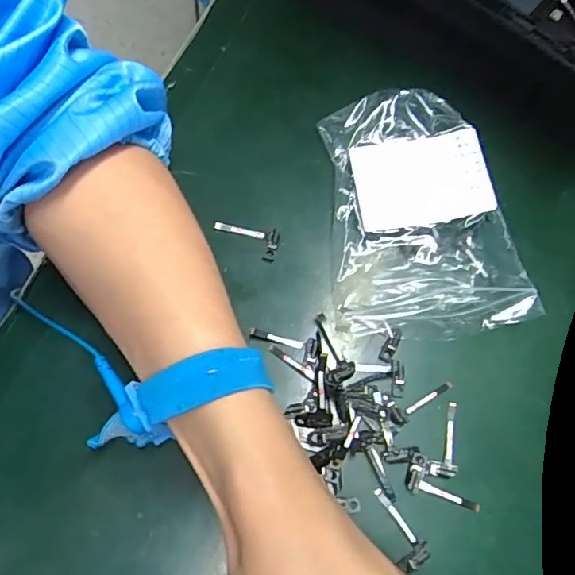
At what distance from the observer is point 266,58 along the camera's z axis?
1.066 feet

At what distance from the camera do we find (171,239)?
22.2 centimetres

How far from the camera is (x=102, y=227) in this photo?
0.712 feet

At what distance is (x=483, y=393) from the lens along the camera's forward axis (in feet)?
0.859

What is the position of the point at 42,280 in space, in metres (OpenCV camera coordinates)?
(-0.125, -0.003, 0.264)

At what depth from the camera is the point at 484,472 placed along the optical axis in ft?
0.827

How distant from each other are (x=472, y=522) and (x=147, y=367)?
0.550ft

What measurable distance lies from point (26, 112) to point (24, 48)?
0.029 metres

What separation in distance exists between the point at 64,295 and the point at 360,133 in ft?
0.587

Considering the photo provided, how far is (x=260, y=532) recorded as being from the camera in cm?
17.6

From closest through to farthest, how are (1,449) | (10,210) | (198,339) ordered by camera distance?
(198,339) < (10,210) < (1,449)

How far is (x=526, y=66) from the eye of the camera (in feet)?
0.870

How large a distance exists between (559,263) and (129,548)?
0.876ft

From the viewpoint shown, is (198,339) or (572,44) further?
(572,44)

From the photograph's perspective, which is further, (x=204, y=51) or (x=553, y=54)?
(x=204, y=51)

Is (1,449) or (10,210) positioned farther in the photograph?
(1,449)

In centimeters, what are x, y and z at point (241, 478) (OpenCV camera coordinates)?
(-1.6, 6.7, 18.3)

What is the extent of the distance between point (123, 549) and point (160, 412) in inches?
3.25

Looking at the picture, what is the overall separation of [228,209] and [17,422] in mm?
152

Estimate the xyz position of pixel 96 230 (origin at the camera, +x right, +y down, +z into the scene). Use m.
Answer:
(-0.080, -0.024, 0.217)

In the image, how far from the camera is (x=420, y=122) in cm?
29.4

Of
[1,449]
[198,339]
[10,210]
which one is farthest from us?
[1,449]

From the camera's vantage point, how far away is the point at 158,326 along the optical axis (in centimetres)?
20.6
